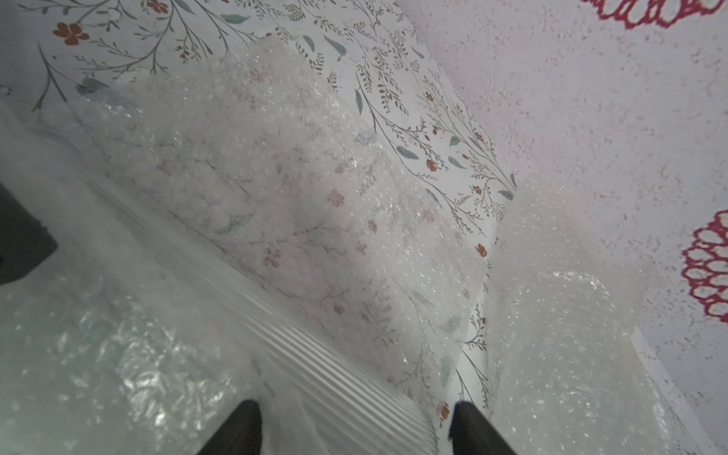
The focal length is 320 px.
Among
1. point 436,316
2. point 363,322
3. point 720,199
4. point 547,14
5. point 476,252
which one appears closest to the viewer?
point 363,322

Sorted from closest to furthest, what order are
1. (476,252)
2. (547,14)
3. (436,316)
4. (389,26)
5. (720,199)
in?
(436,316)
(476,252)
(720,199)
(547,14)
(389,26)

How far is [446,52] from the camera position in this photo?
1.767ft

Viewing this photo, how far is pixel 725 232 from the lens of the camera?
1.235 ft

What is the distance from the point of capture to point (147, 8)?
26.3 centimetres

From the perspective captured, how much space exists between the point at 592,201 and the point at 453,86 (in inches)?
10.18

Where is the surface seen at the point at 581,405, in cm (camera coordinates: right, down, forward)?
(14.3, 10.9, 20.6)

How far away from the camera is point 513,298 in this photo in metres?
0.278

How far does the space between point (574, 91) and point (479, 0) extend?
7.45 inches

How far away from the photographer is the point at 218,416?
0.139 m

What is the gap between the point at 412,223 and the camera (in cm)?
31.3

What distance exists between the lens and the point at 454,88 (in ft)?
1.688

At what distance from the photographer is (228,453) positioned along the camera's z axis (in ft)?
0.233

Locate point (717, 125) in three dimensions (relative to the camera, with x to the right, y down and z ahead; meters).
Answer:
(0.390, -0.104, 0.361)

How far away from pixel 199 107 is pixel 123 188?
0.288 ft

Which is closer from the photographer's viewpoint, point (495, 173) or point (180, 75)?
point (180, 75)

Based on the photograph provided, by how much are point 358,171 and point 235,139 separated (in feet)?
0.370

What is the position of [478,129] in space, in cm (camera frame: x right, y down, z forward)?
(17.3, -13.7, 49.0)

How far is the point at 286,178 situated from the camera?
25.8 cm

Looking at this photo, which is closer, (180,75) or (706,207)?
(180,75)

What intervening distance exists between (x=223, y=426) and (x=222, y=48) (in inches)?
11.88

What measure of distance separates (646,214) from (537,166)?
14.5cm

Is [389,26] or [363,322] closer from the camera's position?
[363,322]
